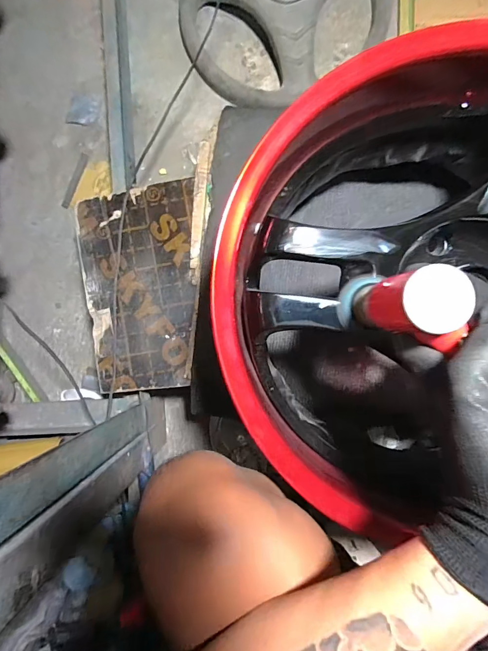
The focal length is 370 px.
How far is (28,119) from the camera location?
0.766 metres

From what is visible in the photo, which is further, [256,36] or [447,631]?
[256,36]

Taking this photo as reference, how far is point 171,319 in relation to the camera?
1.846 feet

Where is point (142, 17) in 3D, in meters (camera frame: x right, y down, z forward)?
(-0.221, -0.666, 0.806)

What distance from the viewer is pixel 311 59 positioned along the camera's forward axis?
718 mm

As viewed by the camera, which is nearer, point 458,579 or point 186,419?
point 458,579

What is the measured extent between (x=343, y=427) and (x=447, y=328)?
1.144 ft

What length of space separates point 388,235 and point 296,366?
26.0 cm

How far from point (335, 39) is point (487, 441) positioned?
0.869m

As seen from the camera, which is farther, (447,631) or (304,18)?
(304,18)

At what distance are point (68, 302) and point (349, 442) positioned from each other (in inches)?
23.06

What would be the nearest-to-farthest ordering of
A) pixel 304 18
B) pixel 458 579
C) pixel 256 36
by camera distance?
pixel 458 579 < pixel 304 18 < pixel 256 36

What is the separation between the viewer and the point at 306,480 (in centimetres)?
33.3

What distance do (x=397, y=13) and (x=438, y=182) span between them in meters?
0.478

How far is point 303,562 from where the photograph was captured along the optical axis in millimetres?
264

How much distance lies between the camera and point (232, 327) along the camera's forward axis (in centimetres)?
33.8

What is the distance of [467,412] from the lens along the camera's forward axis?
8.10 inches

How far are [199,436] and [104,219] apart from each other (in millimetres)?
426

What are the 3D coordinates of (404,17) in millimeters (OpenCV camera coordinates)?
(318, -616, 767)

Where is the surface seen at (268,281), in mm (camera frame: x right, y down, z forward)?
(34, -63, 543)

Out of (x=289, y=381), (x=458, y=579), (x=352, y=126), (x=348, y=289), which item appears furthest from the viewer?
(x=289, y=381)

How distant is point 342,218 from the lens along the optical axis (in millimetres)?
552

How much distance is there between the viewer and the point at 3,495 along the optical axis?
24.2 cm
